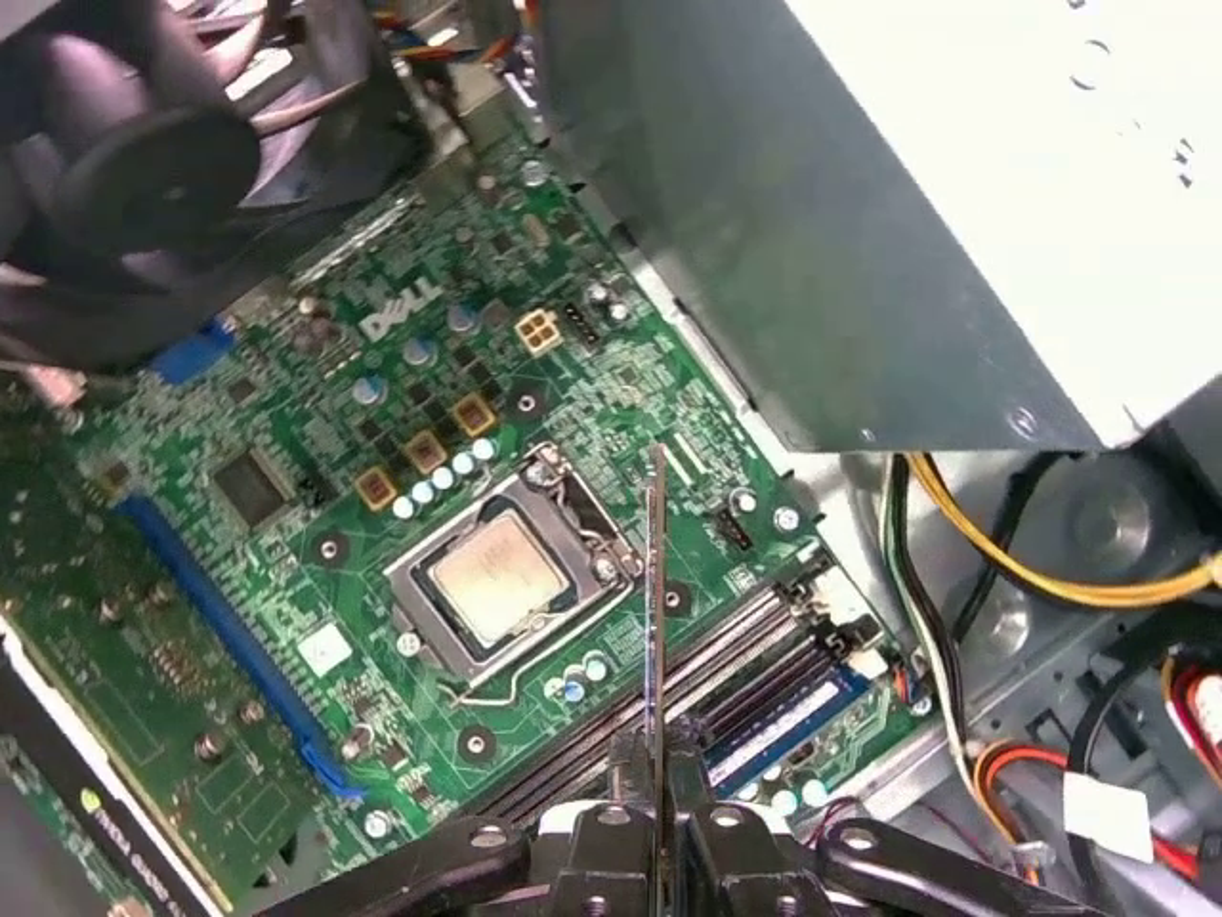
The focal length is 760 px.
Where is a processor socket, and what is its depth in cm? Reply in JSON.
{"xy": [524, 568], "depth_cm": 22.6}
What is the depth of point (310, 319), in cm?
22.5
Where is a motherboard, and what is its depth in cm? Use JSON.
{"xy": [319, 562], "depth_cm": 23.1}
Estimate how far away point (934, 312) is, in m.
0.111
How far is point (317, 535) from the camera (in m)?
0.231
